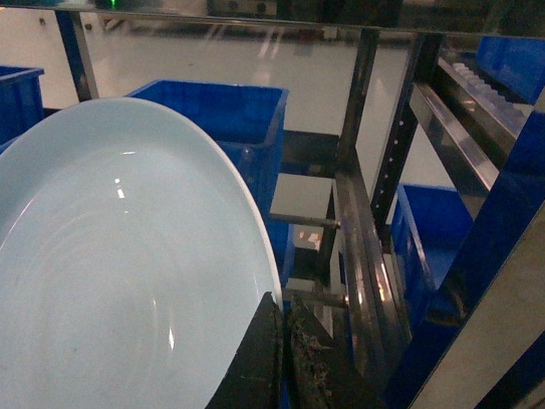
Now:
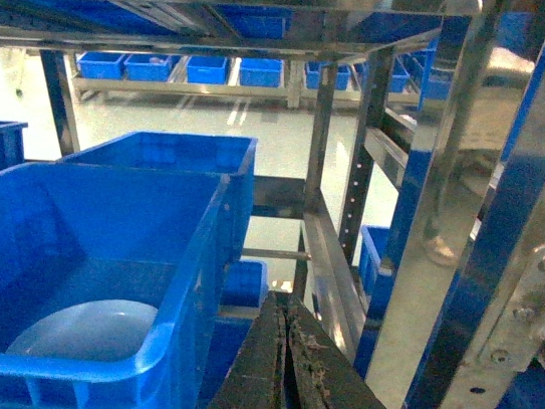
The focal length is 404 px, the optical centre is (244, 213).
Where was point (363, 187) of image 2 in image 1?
[404, 147]
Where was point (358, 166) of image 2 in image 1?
[400, 123]
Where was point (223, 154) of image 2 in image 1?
[251, 106]
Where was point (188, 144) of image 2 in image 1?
[213, 94]
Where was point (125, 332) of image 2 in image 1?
hidden
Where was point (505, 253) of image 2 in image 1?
out of view
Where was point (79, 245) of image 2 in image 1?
hidden
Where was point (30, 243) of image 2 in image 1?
hidden
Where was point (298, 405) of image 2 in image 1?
on the gripper
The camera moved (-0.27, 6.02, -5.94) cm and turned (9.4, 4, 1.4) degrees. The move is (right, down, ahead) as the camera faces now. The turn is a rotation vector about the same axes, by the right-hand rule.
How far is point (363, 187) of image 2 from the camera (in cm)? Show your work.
Same point in image 1: (404, 147)
Lens distortion: small
With the camera's turn undone = (404, 147) rotated by (-9.4, -4, -1.4) degrees = (369, 211)
Parallax in y = 211 - 187 = 24 px
Pixels from centre = 211 - 213 = -2 px
Depth = (focal length * move down - pixels from centre * move ahead) / parallax = (404 * 6.02 - (-2) * (-5.94)) / 24 = (2432.08 - 11.88) / 24 = 2420.2 / 24 = 100.8 cm
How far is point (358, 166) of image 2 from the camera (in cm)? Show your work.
Same point in image 1: (400, 123)
Lens distortion: small
With the camera's turn undone = (400, 123) rotated by (-9.4, -4, -1.4) degrees = (364, 189)
Parallax in y = 189 - 166 = 23 px
Pixels from centre = 189 - 213 = -24 px
Depth = (focal length * move down - pixels from centre * move ahead) / parallax = (404 * 6.02 - (-24) * (-5.94)) / 23 = (2432.08 - 142.56) / 23 = 2289.52 / 23 = 99.5 cm
